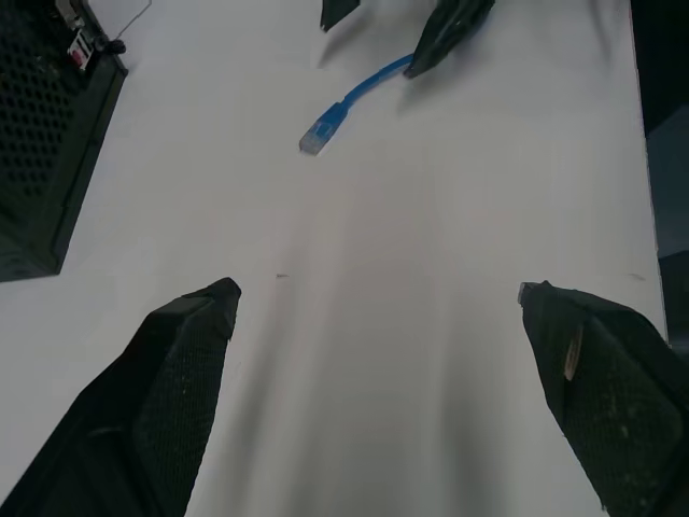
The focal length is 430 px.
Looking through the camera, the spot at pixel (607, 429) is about 6.9 cm away.
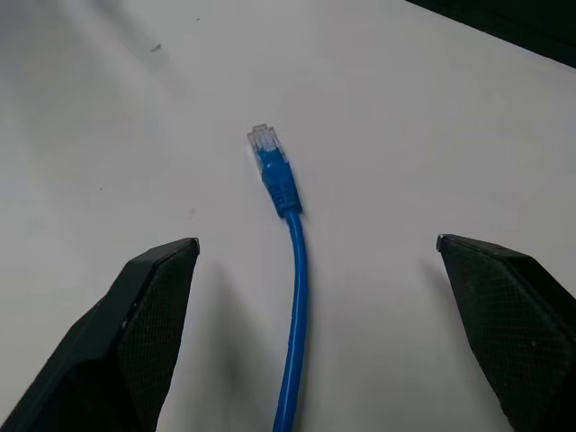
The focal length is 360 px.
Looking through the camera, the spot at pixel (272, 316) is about 11.4 cm away.
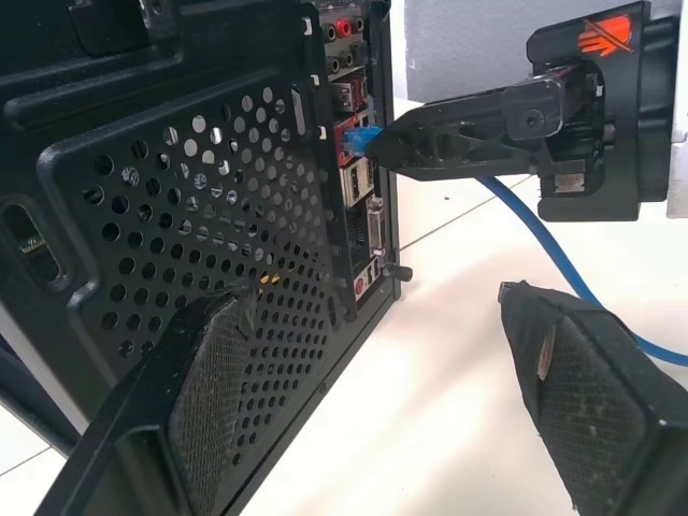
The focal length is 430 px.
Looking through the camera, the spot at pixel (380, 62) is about 20.4 cm away.
